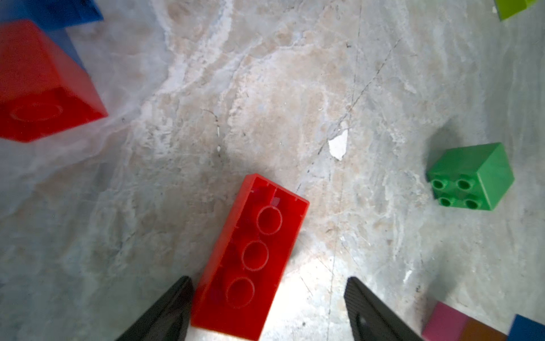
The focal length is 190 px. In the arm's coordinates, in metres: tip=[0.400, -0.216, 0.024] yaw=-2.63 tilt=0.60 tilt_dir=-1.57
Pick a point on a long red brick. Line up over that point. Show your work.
Long red brick: at (253, 253)
Where the gripper would land: (269, 282)
Offset right in the picture ≈ -0.010 m
Offset up in the picture ≈ 0.016 m
Picture right, in the arm's axes = (cos(yaw), sin(yaw)) = (cos(-2.63), sin(-2.63)) = (-0.872, -0.490)
Picture up, in the arm's axes = (-sin(yaw), cos(yaw)) = (0.490, -0.872)
Move = offset right * picture right + offset up * picture up = -0.010 * (-0.872, -0.490) + 0.016 * (0.490, -0.872) = (0.017, -0.009) m
Target = tip + move = (0.400, -0.216) + (0.017, -0.009) = (0.417, -0.225) m
Distance to move = sqrt(0.017^2 + (-0.009)^2) = 0.019 m
Lined up already (within 0.02 m)? 0.019 < 0.02, so yes
